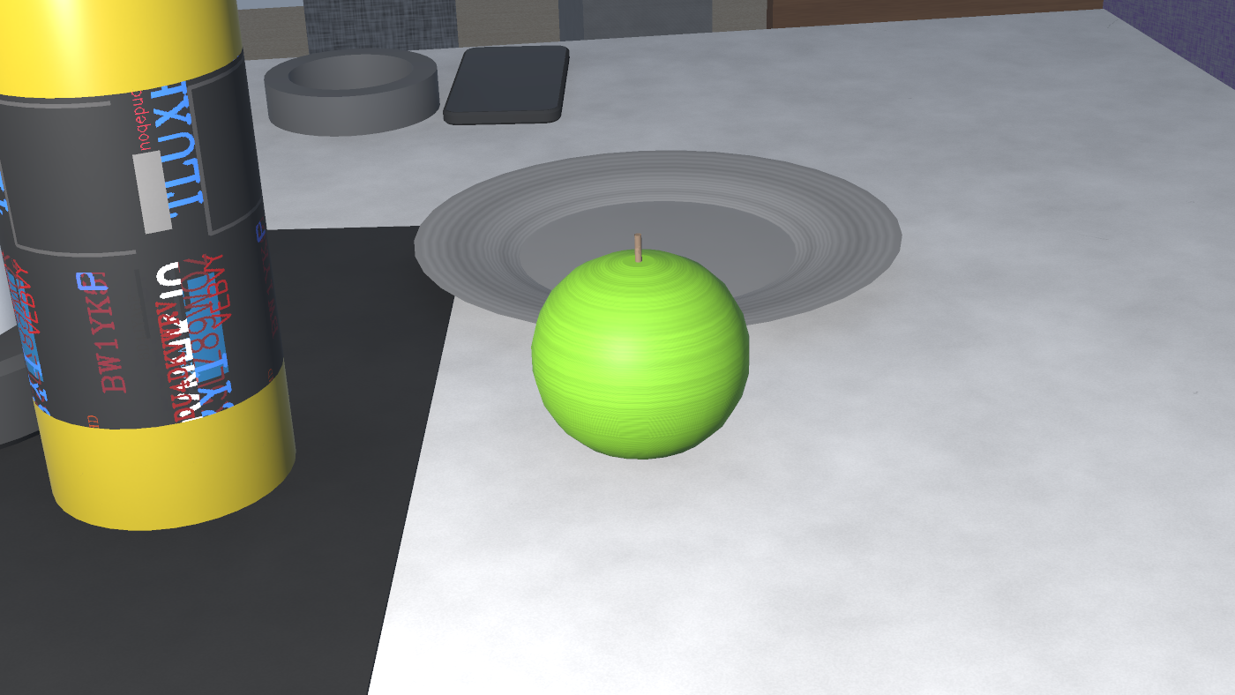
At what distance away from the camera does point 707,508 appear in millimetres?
566

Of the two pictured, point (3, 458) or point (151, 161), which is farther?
point (3, 458)

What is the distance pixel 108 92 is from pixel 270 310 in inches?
4.08

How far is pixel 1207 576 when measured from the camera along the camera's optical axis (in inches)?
20.46

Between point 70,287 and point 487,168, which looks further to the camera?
point 487,168

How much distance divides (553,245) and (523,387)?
0.14 m

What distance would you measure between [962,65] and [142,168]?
0.67 meters

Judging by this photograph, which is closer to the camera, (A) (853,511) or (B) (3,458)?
(A) (853,511)

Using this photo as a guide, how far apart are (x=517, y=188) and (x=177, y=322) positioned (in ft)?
1.03

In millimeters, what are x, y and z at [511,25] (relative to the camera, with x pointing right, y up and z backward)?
(-318, 964, -4826)

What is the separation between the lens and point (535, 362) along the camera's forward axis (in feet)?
1.91

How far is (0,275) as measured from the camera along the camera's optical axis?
62.0 centimetres

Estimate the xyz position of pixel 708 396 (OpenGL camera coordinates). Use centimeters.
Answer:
(3.2, -1.7, -56.5)

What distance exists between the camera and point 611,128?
949 millimetres

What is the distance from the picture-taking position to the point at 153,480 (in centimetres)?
55.1

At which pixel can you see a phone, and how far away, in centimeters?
(508, 85), 100.3 centimeters

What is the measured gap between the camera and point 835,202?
791mm

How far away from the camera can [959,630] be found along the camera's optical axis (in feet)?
1.63
